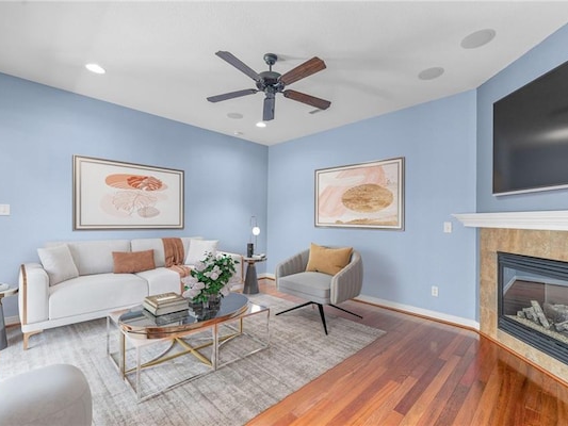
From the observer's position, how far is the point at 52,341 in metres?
2.72

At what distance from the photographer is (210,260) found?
2.45 meters

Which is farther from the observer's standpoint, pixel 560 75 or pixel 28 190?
pixel 28 190

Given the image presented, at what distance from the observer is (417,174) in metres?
3.50

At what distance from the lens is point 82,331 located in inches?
116

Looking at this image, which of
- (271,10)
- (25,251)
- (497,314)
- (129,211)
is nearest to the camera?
(271,10)

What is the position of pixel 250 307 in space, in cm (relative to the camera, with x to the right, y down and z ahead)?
(-30, 87, 257)

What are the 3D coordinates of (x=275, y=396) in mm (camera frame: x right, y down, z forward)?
(-53, 1238, 1881)

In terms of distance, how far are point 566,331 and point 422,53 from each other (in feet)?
8.50

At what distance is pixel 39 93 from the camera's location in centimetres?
326

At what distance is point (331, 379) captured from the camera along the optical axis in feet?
6.83

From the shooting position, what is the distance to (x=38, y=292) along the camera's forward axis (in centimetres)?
260

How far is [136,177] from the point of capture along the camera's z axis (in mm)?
3934

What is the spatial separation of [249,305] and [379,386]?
1.25 metres

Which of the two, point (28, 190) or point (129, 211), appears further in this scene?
point (129, 211)

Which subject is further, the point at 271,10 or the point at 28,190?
the point at 28,190

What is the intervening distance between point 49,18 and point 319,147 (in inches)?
137

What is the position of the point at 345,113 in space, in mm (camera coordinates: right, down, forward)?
(869, -1387, 3857)

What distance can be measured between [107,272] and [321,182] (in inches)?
127

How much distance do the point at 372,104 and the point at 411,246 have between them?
190 centimetres

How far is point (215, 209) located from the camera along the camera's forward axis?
4.84m

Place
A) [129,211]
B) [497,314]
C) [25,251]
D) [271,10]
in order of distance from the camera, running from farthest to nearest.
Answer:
[129,211], [25,251], [497,314], [271,10]

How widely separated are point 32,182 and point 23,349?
1.75 metres
